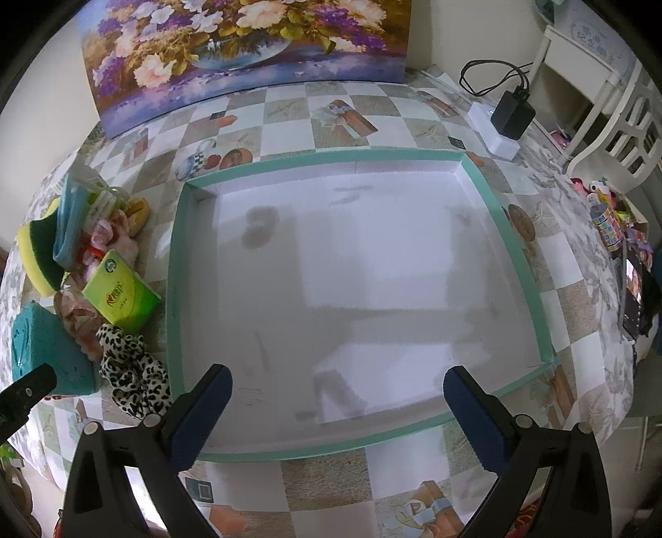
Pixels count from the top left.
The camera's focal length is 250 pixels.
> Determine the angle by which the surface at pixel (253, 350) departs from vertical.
90°
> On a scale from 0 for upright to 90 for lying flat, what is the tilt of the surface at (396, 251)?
90°
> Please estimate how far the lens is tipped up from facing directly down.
25°
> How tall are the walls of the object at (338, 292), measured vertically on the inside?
0.021 metres
